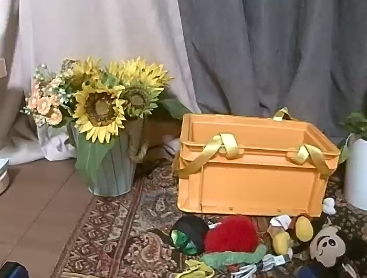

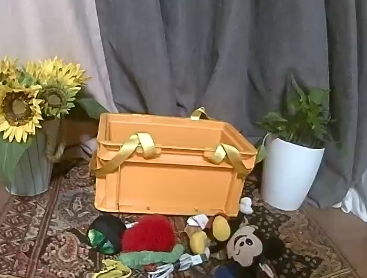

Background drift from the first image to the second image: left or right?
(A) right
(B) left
(B)
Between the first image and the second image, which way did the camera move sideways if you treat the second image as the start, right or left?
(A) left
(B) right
(A)
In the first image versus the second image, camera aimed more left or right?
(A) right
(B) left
(B)
